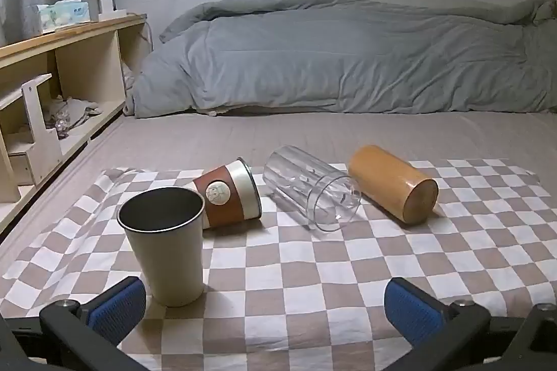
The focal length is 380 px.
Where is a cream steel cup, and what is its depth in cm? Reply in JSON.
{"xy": [163, 246], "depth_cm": 32.6}
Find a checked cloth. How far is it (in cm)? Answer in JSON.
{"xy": [317, 279], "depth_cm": 40.2}
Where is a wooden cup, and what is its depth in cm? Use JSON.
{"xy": [393, 191], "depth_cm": 47.4}
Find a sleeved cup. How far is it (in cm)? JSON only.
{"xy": [228, 193], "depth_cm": 46.4}
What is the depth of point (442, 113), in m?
1.16
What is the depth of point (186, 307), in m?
0.37
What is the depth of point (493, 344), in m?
0.08
